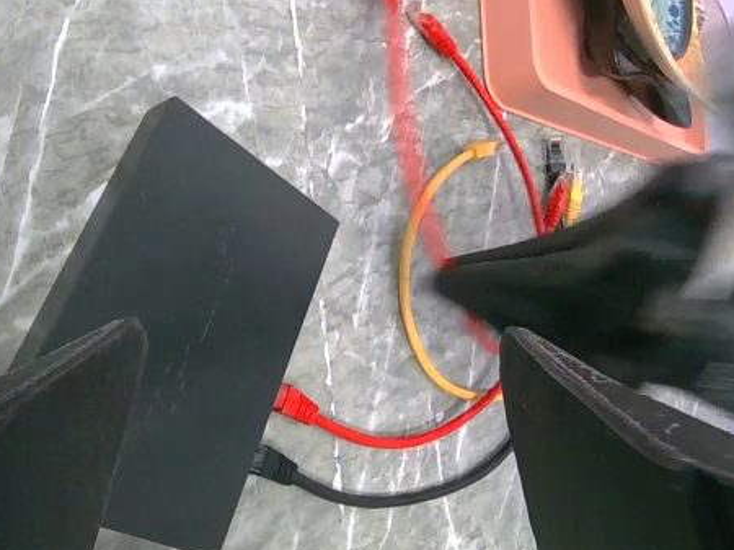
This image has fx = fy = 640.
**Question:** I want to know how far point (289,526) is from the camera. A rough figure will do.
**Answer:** Estimated at 31 cm.

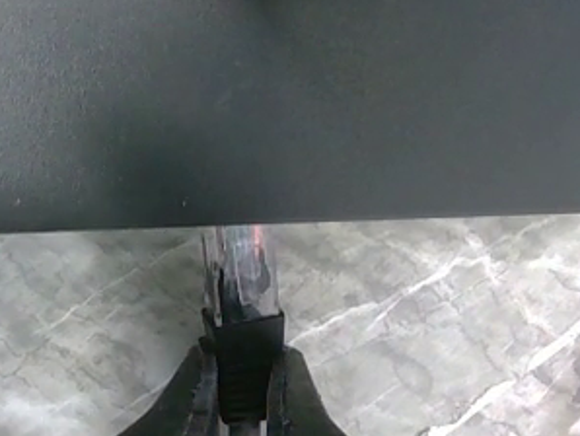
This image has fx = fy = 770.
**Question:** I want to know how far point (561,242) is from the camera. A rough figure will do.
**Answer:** Estimated at 16 cm.

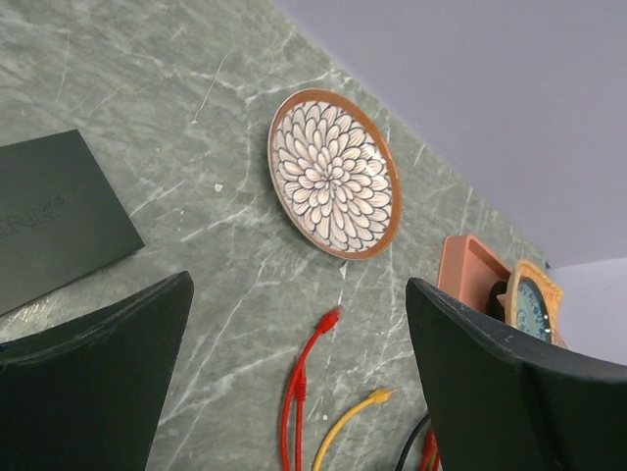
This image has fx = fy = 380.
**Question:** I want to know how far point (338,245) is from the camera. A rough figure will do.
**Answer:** Estimated at 43 cm.

